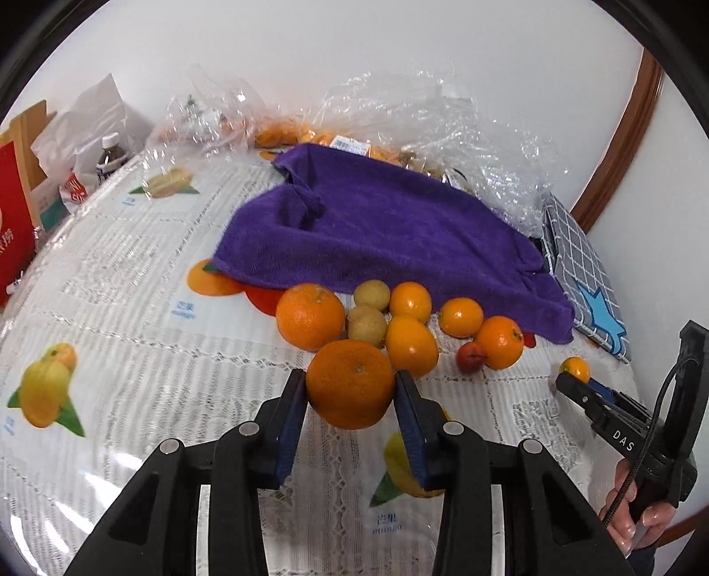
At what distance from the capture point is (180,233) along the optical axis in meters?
0.192

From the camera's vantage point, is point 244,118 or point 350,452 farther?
point 244,118

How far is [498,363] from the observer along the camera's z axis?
185 mm

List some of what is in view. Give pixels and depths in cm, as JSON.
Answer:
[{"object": "rumpled purple terry towel", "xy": [390, 231], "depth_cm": 27.1}, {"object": "large round orange", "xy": [350, 383], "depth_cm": 10.3}]

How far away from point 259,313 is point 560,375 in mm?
253

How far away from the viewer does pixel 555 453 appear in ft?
0.511

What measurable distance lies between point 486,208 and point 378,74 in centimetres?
27.4

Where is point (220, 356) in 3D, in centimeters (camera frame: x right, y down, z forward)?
(-7.5, 2.9, 14.3)

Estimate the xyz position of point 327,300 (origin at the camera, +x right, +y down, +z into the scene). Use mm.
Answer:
(-13, -4, 155)

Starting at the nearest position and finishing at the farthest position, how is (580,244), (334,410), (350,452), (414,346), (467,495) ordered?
(467,495) < (334,410) < (350,452) < (414,346) < (580,244)

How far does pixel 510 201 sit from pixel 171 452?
1.595 ft

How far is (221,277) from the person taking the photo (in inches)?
6.94

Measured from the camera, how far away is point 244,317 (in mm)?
164

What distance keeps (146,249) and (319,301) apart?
0.154 m

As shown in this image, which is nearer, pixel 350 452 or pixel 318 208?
pixel 350 452

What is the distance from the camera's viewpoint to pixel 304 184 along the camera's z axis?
23.8cm

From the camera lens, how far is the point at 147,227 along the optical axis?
18.5cm

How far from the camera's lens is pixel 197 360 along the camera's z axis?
0.136 metres
